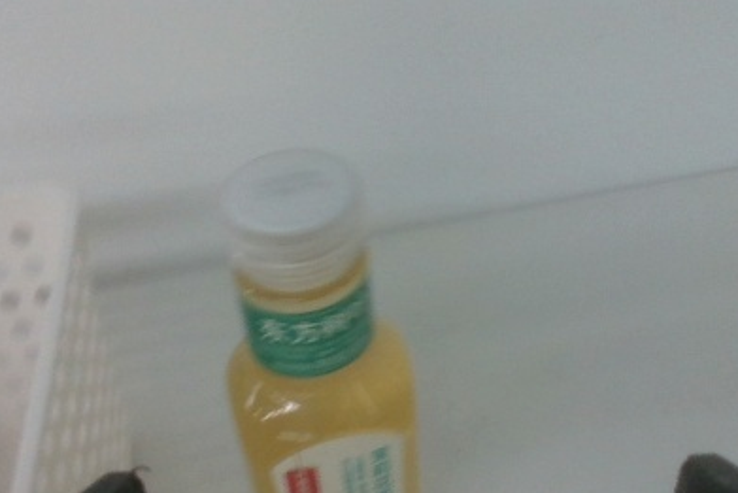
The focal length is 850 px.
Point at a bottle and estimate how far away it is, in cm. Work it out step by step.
Pixel: (319, 382)
Opposite edges: (233, 412), (410, 368)
Size in pixels = √((410 − 233)² + (412 − 368)²) = 182 px
Physical size ≈ 6.0 cm
Distance from the camera = focal length × physical size / size in pixels = 850 × 6.0 / 182 = 28.0 cm
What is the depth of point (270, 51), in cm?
44.5
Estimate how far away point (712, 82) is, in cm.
51.8
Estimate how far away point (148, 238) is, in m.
0.52
